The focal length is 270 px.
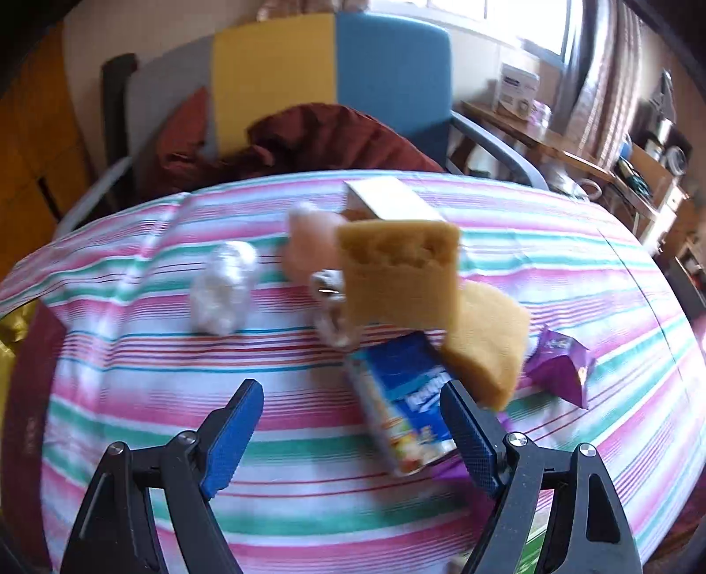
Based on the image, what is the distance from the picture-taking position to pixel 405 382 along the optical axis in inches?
5.45

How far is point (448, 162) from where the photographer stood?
0.846m

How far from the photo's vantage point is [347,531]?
0.107m

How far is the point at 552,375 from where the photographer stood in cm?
14.4

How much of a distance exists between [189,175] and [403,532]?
67.1 centimetres

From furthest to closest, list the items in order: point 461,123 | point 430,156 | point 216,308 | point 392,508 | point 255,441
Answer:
point 430,156 > point 461,123 > point 216,308 > point 255,441 > point 392,508

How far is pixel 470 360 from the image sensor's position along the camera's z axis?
0.455 feet

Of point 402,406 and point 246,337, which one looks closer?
point 402,406

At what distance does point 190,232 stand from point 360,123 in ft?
1.139

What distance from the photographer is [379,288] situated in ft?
0.470

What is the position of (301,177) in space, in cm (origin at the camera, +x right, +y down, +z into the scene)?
(-6.5, -17.2, 32.4)

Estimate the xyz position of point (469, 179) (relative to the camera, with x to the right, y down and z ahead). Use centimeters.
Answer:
(17.7, -19.4, 34.6)

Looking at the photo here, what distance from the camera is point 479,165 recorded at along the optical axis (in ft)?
3.798

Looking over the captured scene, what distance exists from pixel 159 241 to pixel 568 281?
46.3 cm

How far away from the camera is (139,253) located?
0.239m

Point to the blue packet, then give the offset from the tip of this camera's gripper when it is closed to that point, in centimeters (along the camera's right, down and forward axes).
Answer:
(402, 411), offset (2.5, 1.5, -0.1)

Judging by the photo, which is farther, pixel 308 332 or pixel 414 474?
pixel 308 332

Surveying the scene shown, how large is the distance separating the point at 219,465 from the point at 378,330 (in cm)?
13.6
